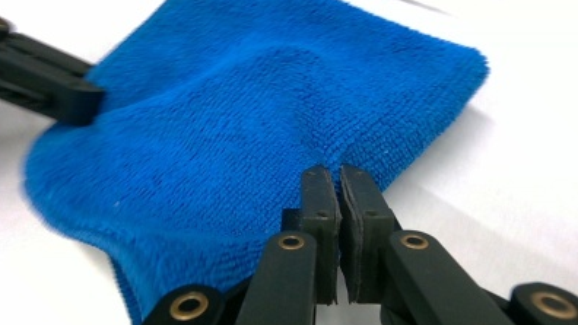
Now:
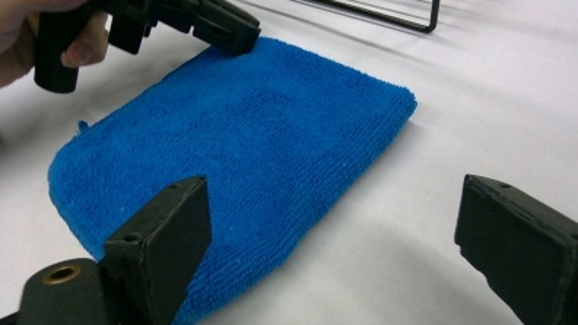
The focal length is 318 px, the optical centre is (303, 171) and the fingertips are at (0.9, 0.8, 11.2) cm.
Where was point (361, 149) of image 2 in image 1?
[412, 130]
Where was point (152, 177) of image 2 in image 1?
[152, 165]
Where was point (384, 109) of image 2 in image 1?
[445, 77]
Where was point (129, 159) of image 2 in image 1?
[120, 144]
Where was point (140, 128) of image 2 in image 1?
[125, 103]
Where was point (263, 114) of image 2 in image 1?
[285, 80]
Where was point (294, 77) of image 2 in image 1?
[321, 38]
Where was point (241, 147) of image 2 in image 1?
[264, 126]
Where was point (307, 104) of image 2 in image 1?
[340, 69]
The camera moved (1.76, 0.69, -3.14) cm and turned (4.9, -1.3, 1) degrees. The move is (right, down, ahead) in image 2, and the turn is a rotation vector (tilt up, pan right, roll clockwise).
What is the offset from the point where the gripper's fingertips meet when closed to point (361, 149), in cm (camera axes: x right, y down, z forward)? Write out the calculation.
In image 1: (412, 130)
Lens distortion: small
Without the rotation = (412, 130) rotated by (-4.9, 1.3, -1) degrees = (419, 155)
Shift in x = 419 - 361 = 58 px
Pixels from centre = 419 - 303 = 116 px
Depth = (focal length * move right - pixels from centre * move ahead) / shift = (318 * 1.76 - 116 * (-3.14)) / 58 = (559.68 - (-364.24)) / 58 = 923.92 / 58 = 15.9 cm
Right of the camera = (x - centre x) * depth / focal length = (361 - 303) * 15.9 / 318 = 2.9 cm
Down from the camera = (y - centre y) * depth / focal length = (149 - 171) * 15.9 / 318 = -1.1 cm
From the fingertips = (right, down, depth) - fingertips = (2.9, -1.1, 15.9) - (0.9, 0.8, 11.2) = (2.0, -1.9, 4.7) cm
Between the fingers? no
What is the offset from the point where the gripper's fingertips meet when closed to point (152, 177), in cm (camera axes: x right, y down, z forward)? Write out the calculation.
In image 1: (152, 165)
Lens distortion: small
Without the rotation = (152, 165) rotated by (-4.9, 1.3, -1) degrees = (161, 195)
Shift in y = 195 - 177 = 18 px
Pixels from centre = 195 - 171 = 24 px
Depth = (focal length * move down - pixels from centre * move ahead) / shift = (318 * 0.69 - 24 * (-3.14)) / 18 = (219.42 - (-75.36)) / 18 = 294.78 / 18 = 16.4 cm
Right of the camera = (x - centre x) * depth / focal length = (152 - 303) * 16.4 / 318 = -7.8 cm
Down from the camera = (y - centre y) * depth / focal length = (177 - 171) * 16.4 / 318 = 0.3 cm
From the fingertips = (right, down, depth) - fingertips = (-7.8, 0.3, 16.4) - (0.9, 0.8, 11.2) = (-8.7, -0.5, 5.2) cm
Between the fingers? no
